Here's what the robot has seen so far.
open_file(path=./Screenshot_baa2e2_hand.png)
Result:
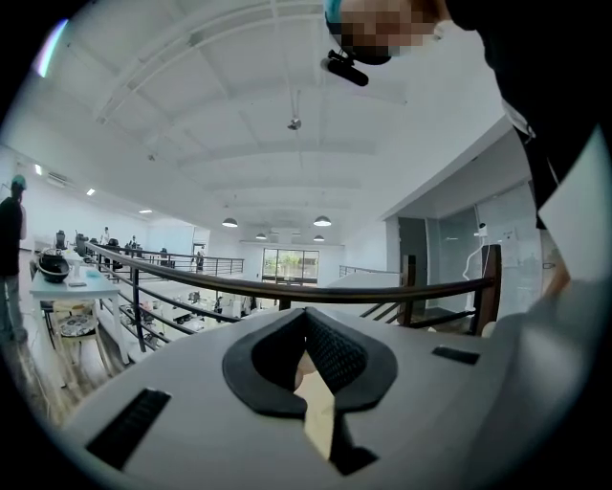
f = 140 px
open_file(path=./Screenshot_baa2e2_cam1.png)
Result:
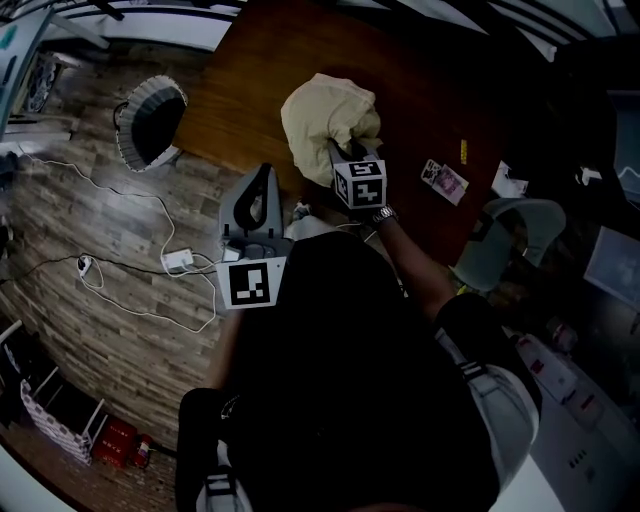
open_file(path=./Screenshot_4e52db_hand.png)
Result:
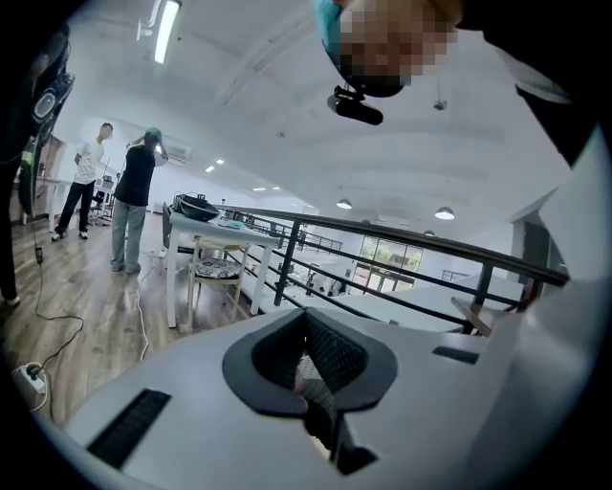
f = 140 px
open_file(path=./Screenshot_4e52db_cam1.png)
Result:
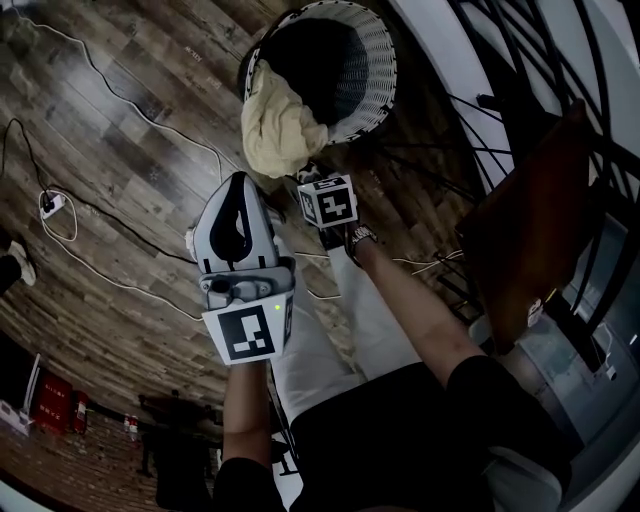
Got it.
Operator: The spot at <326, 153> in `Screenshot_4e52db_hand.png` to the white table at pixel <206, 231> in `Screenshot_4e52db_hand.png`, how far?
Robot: 14.8ft
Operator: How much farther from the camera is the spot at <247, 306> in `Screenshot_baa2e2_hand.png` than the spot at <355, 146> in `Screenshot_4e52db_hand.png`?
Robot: 13.7ft
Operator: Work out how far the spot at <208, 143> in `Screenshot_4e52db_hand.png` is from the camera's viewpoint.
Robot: 8.3ft
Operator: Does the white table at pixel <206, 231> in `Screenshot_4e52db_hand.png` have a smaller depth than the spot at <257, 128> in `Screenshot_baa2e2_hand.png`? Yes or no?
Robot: yes
